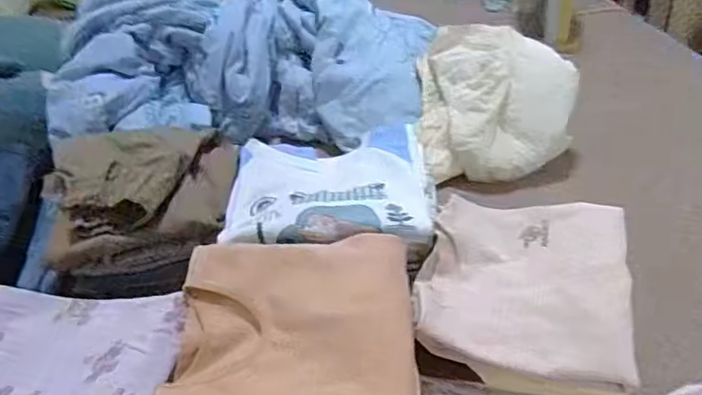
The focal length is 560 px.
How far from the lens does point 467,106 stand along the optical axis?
87.7 centimetres

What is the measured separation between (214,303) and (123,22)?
67.1 centimetres

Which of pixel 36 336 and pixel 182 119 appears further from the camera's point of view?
pixel 182 119

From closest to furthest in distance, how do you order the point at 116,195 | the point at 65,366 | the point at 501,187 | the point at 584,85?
the point at 65,366 → the point at 116,195 → the point at 501,187 → the point at 584,85

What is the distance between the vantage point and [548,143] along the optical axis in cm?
87.2

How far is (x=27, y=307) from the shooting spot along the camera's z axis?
641 millimetres

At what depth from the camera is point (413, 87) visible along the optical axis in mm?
995

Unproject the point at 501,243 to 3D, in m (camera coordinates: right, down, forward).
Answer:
(0.182, 0.056, 0.659)

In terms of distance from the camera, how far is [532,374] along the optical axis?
54.7 centimetres

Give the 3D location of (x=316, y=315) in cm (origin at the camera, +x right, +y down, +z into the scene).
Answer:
(-3.3, 11.7, 56.0)

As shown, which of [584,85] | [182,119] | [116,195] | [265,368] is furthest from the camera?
[584,85]

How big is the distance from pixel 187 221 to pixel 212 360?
261 mm

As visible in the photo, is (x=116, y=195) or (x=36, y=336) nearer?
(x=36, y=336)

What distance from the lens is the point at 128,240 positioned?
2.452ft

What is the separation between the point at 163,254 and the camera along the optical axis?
759mm

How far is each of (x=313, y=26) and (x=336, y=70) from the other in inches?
4.93

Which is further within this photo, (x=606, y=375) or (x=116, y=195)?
(x=116, y=195)

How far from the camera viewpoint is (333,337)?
1.790ft

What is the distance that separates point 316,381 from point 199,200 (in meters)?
0.372

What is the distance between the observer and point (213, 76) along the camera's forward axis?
1.084 meters

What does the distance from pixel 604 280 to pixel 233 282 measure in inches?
15.35

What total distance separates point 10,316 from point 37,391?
0.095 metres

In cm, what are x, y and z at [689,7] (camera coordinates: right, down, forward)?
(141.7, -79.5, 226.3)
